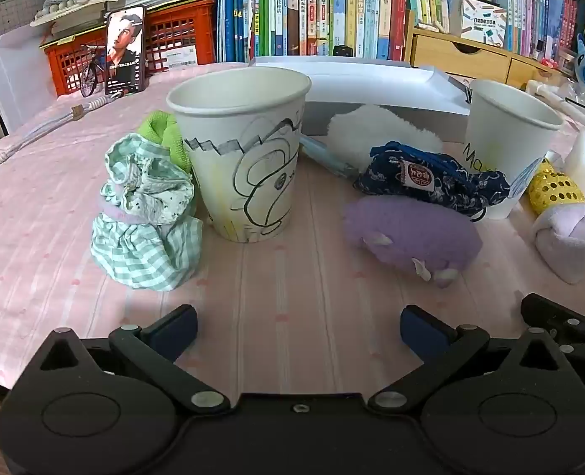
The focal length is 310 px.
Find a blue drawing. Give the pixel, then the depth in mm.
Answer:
[525, 179], 173 mm

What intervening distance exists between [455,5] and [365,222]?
0.63 meters

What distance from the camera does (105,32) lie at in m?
0.41

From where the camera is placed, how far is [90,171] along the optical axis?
10.06 inches

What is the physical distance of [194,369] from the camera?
132mm

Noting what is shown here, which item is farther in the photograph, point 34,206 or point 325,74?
point 325,74

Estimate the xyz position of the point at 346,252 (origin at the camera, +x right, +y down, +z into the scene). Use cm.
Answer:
(3.1, 0.9, 18.2)

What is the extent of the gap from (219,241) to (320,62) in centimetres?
36.5

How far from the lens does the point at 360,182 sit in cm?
19.7

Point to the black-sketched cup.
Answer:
(242, 154)

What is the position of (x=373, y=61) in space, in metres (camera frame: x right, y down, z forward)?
(0.128, -0.281, 0.429)

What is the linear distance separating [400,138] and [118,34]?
511mm

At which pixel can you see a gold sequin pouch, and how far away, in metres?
(556, 188), 0.186 metres

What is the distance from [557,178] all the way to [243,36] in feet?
1.77

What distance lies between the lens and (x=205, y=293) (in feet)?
0.53

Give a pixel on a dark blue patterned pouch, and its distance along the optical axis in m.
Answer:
(433, 179), 0.151 m

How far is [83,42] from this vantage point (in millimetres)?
416

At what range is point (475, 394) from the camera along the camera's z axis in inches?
2.12

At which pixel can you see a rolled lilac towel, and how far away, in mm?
(568, 238), 144 mm

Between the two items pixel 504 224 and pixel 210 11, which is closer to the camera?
pixel 504 224

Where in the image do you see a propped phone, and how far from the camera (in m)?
(125, 50), 0.405 m

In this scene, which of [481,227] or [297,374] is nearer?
[297,374]

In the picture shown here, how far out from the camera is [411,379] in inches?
2.57
